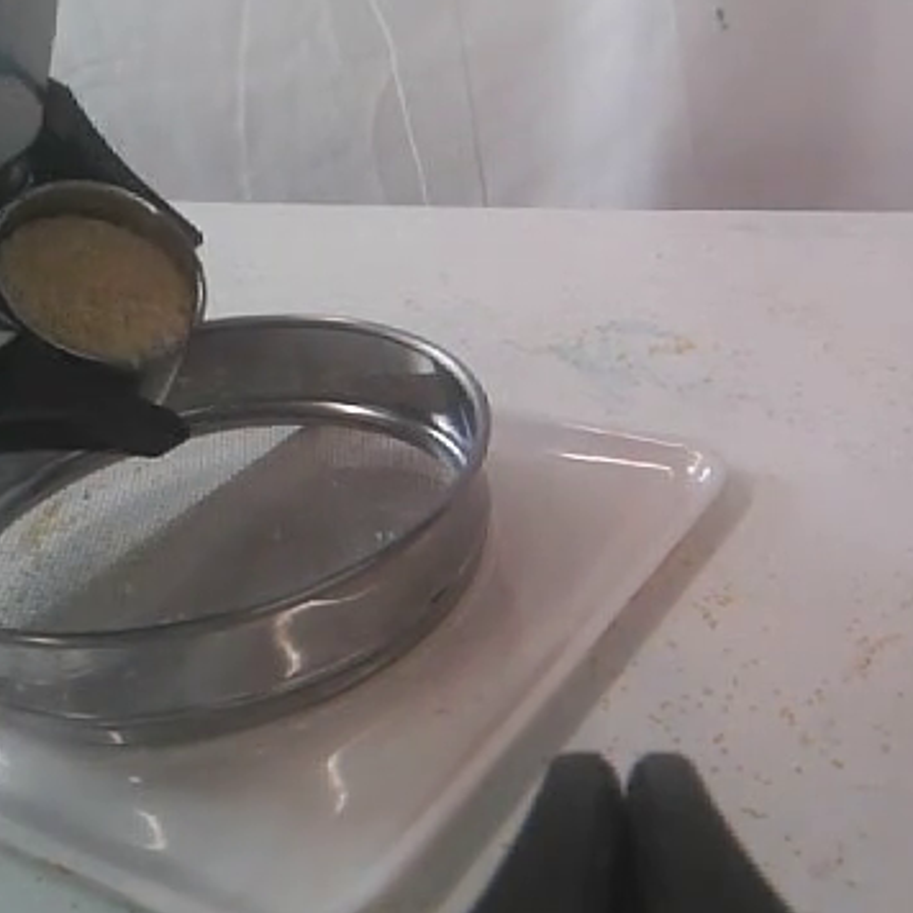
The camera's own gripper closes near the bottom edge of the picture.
Relative move from jaws to the small steel cup? Reply in plain English.

From the current fingertip position, the small steel cup is reached by moving 0.140 meters to the left, 0.011 meters up and 0.264 meters forward.

Is the sieve right of the gripper or left of it? Reply in plain English.

Relative to my fingers, the sieve is on my left.

How far forward is the tray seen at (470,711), measured from the fingertips along where the gripper points? Reply in plain English.

The forward offset of the tray from the gripper's fingertips along the gripper's axis is 0.243 meters.

side-to-side offset of the tray from fingertips
Reply in plain English.

For the fingers to line up with the tray, the hand should shift 0.038 meters to the left.

depth from camera for the sieve
Reply in plain English.

Relative to the camera, the sieve sits at a depth of 0.363 meters.

